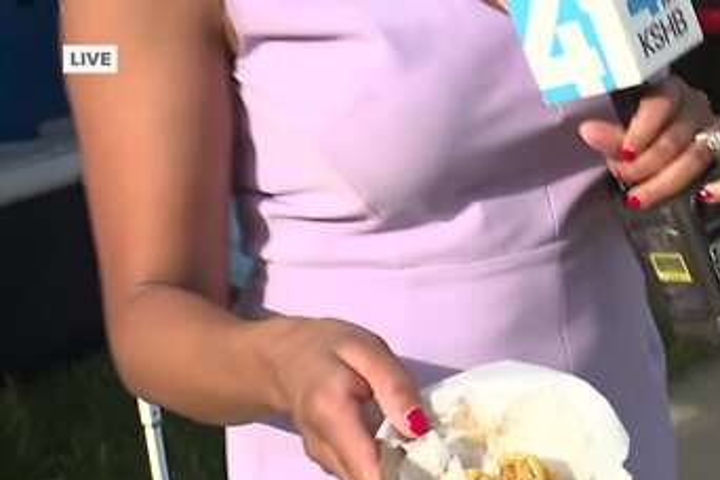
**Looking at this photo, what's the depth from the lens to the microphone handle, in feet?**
5.3 feet

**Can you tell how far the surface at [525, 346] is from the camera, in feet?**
5.6 feet

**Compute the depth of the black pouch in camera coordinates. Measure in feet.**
5.3 feet

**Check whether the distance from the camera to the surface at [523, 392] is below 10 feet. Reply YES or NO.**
YES

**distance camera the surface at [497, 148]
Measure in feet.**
5.4 feet

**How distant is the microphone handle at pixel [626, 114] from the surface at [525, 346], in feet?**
0.6 feet

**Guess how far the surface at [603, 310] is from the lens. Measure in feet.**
5.7 feet

